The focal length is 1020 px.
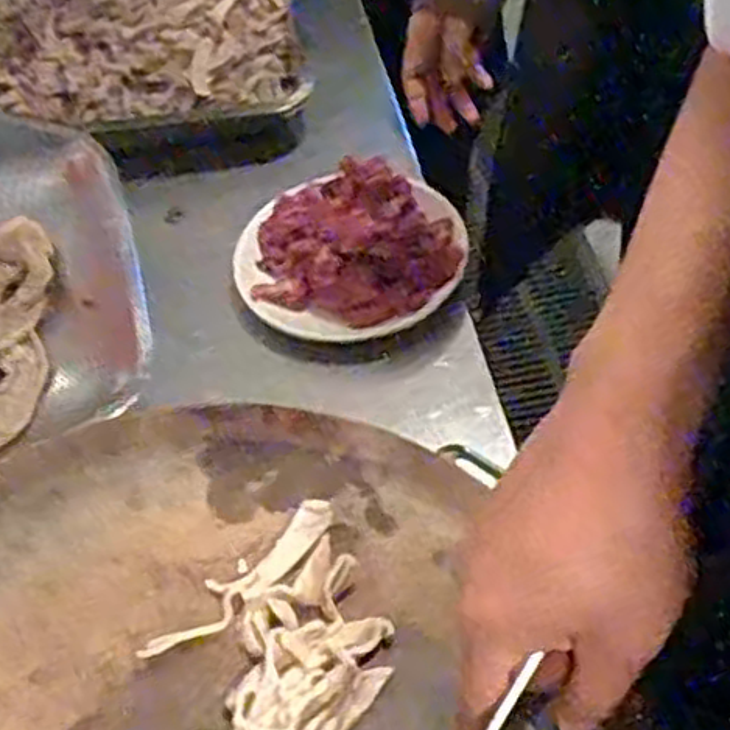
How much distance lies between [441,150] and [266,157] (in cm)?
14.6

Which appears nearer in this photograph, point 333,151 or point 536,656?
point 536,656

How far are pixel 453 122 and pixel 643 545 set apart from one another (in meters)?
0.57

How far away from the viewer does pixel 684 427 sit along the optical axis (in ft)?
1.05

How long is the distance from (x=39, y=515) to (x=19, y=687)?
92mm

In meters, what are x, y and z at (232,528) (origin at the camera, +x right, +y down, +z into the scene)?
(-0.068, 0.084, 0.528)

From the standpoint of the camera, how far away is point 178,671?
0.48 metres

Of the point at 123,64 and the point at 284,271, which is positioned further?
the point at 123,64

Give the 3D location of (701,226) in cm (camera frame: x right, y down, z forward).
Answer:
(10.9, -4.5, 33.3)

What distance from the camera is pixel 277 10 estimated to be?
90.0 cm

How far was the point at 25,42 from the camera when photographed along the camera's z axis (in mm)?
884

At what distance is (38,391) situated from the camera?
26.56 inches

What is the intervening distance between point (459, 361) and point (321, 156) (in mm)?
246

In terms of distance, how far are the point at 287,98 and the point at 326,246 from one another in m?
0.19

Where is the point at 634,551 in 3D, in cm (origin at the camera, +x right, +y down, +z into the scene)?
(8.5, 5.9, 32.5)

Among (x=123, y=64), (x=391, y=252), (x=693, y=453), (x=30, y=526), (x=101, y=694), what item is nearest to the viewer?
(x=693, y=453)

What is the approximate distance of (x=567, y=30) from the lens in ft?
2.76

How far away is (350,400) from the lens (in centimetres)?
66.9

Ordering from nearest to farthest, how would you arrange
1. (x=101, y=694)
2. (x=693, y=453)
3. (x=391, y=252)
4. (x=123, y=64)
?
1. (x=693, y=453)
2. (x=101, y=694)
3. (x=391, y=252)
4. (x=123, y=64)

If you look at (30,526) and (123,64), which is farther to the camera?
(123,64)

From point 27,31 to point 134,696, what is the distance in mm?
631

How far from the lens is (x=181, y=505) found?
537mm

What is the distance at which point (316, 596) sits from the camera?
0.50 metres
